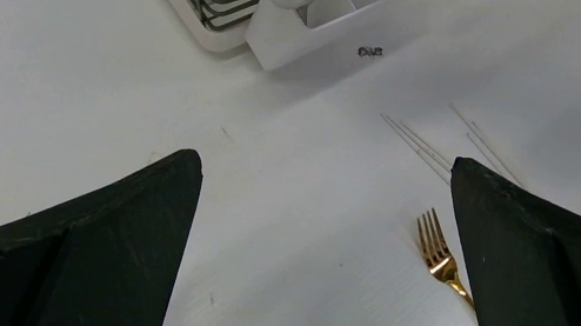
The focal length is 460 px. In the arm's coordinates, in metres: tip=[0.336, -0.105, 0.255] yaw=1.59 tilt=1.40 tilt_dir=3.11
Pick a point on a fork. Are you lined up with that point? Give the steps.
Fork: pixel (440, 261)
Where the gripper would land if it went straight down: (247, 284)
Gap right in the image ~ 0.165 m
Gap up in the image ~ 0.028 m
Image right, in the arm's axes = (cos(yaw), sin(yaw)) = (cos(1.59), sin(1.59)) = (-0.019, 1.000)
Image up, in the arm's axes = (-sin(yaw), cos(yaw)) = (-1.000, -0.019)
Move = gap right * image right + gap up * image up = 0.165 * (-0.019, 1.000) + 0.028 * (-1.000, -0.019) = (-0.031, 0.164) m
New position = tip + move = (0.336, -0.105) + (-0.031, 0.164) = (0.305, 0.059) m
Distance to move = sqrt((-0.031)**2 + 0.164**2) = 0.167 m
Lined up (within 0.02 m)? 0.167 >= 0.02, so no
